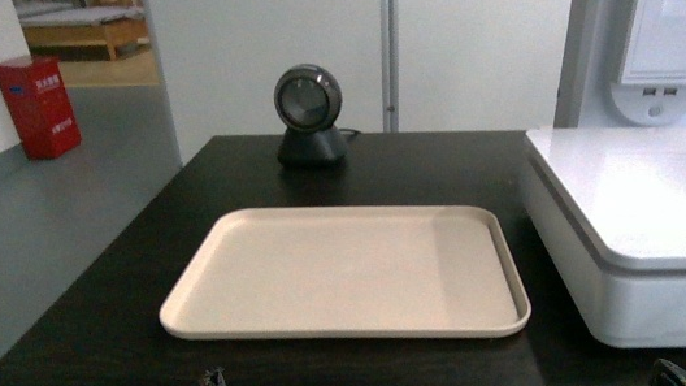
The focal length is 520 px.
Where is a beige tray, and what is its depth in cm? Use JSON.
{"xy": [393, 272], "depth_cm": 49.0}
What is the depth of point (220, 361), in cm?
39.4
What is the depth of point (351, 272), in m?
0.49
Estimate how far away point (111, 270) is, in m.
0.51
